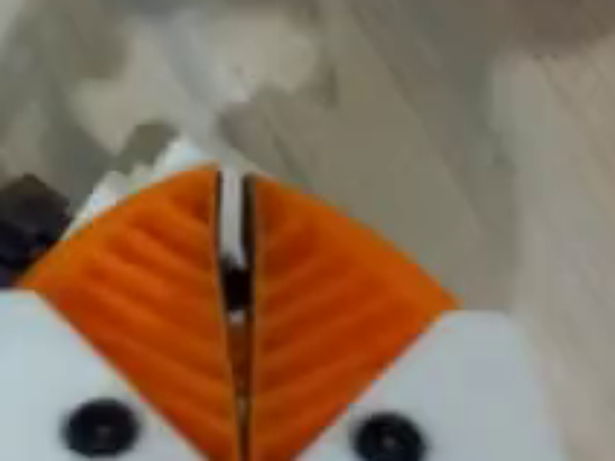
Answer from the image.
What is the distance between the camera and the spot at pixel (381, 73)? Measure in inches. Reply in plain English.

Looking through the camera, the spot at pixel (381, 73) is about 15.2 inches away.

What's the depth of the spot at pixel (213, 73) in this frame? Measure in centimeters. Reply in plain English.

From where the picture was taken, the spot at pixel (213, 73) is about 38.9 centimeters away.

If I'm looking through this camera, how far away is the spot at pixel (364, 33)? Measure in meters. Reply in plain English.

The range from the camera to the spot at pixel (364, 33) is 0.384 meters.

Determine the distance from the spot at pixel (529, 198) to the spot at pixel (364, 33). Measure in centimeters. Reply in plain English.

The spot at pixel (364, 33) lies at a distance from the spot at pixel (529, 198) of about 8.6 centimeters.

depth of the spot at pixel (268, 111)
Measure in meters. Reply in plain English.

Measured from the camera, the spot at pixel (268, 111) is 0.391 meters away.

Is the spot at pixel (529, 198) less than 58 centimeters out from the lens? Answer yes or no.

yes

